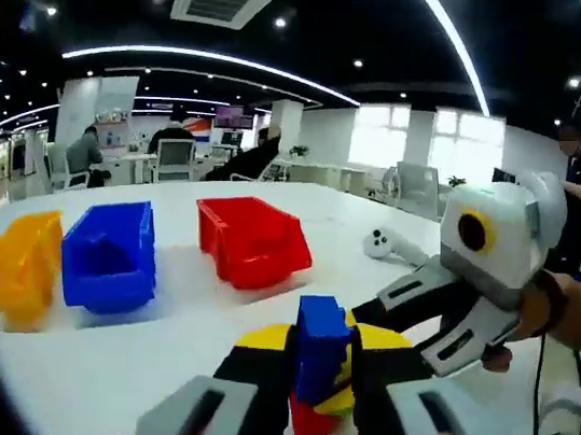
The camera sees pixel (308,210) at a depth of 0.70 m.
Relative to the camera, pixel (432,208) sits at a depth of 1.29 m.
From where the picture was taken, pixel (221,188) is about 0.84 m away.
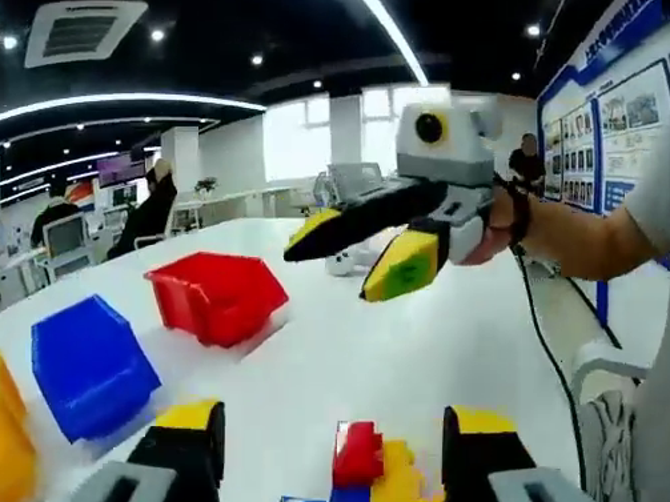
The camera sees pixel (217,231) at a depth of 1.04 m.
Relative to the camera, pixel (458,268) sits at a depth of 0.53 m.
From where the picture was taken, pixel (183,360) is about 0.28 m away.
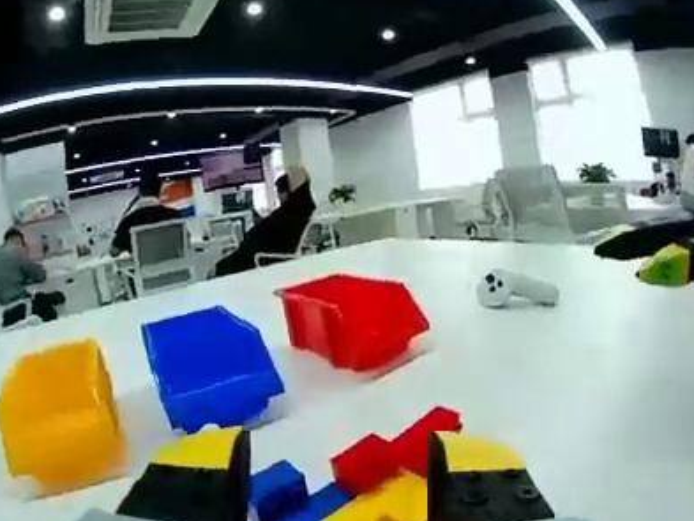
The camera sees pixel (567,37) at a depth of 2.97 m.
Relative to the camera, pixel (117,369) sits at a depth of 0.46 m.
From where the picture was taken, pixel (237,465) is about 0.08 m away.
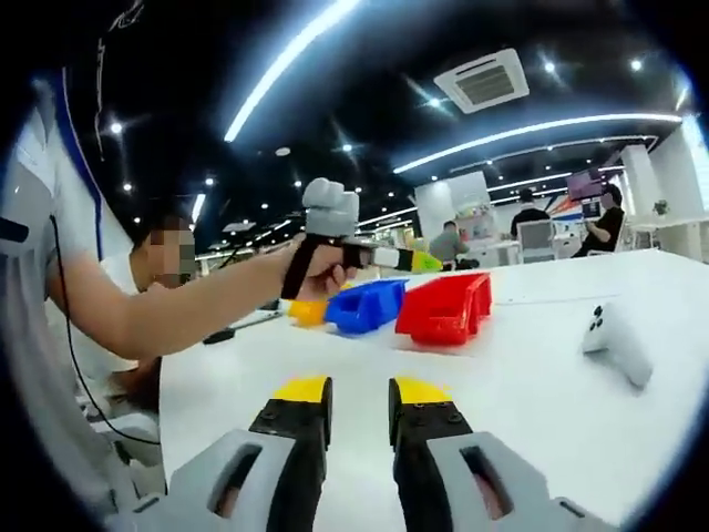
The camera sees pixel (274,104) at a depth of 2.08 m.
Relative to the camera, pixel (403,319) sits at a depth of 0.35 m.
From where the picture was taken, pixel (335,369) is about 0.31 m away.
